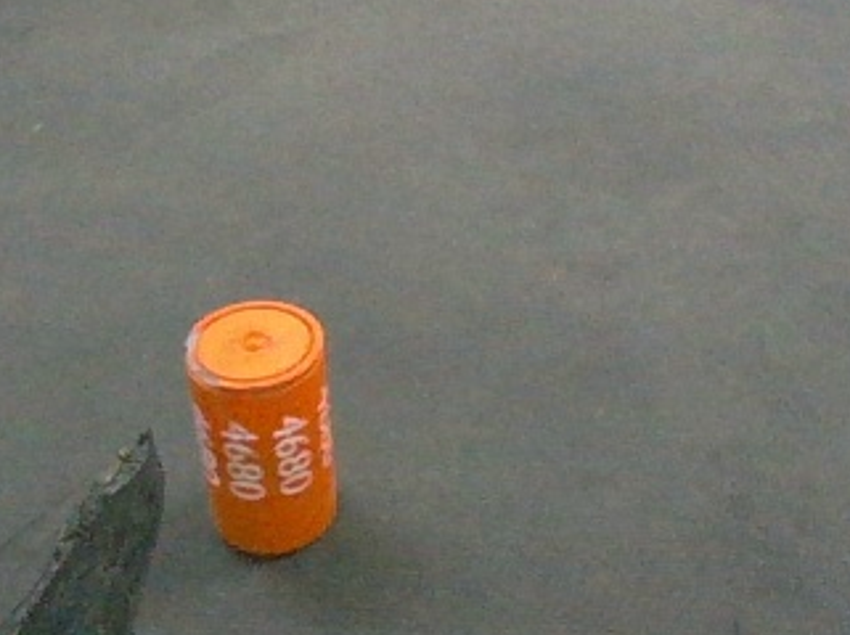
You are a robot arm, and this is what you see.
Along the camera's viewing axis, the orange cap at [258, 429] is 34.2 cm out.
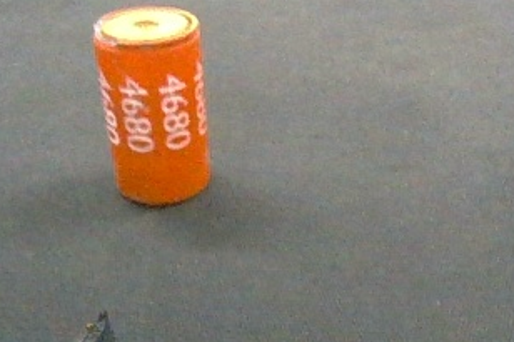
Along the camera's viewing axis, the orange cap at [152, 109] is 29.3 cm out.
